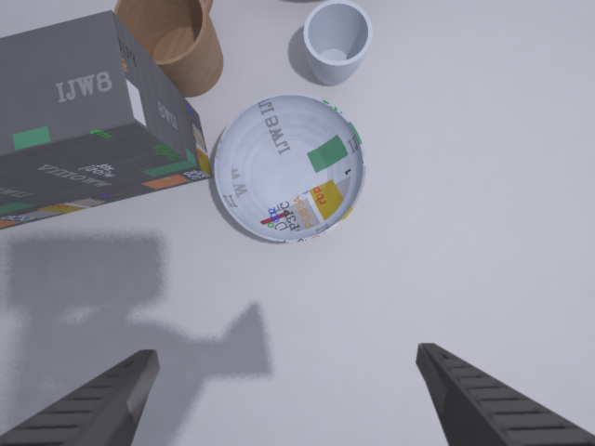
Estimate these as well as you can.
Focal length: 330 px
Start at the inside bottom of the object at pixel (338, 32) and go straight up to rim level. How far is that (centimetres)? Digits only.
5.0
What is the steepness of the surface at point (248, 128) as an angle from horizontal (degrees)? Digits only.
53
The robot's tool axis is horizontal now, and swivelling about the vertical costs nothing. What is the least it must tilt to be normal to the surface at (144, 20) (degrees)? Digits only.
2
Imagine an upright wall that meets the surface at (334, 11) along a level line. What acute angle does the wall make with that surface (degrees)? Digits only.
3
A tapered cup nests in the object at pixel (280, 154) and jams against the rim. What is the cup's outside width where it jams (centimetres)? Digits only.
12.3
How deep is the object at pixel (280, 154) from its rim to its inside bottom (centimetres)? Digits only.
3.6
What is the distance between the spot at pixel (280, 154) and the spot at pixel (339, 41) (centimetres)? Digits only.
12.1
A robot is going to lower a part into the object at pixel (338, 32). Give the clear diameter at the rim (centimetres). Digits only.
4.9
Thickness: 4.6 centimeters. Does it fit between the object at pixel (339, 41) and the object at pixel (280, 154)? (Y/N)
N
